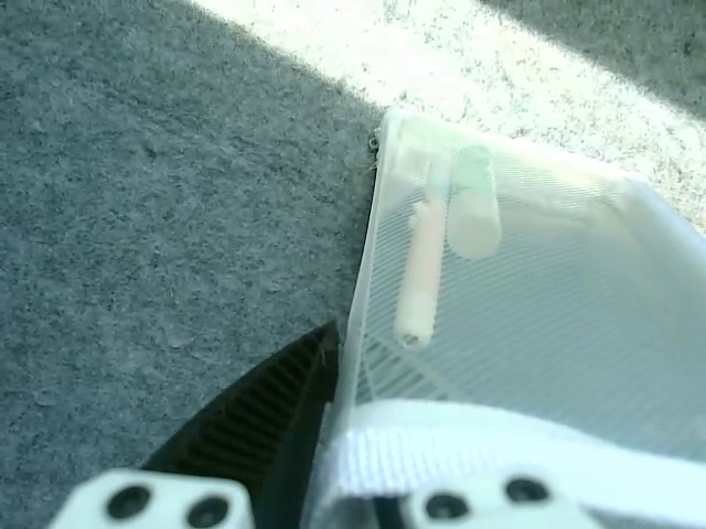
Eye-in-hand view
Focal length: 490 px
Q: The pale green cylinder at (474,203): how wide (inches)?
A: 0.7 inches
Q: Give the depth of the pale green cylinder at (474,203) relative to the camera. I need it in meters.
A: 0.186 meters
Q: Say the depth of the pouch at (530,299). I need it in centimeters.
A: 18.0 centimeters
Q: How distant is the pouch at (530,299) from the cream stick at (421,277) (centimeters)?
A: 4.3 centimeters
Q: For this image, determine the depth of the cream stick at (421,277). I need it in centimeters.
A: 16.8 centimeters
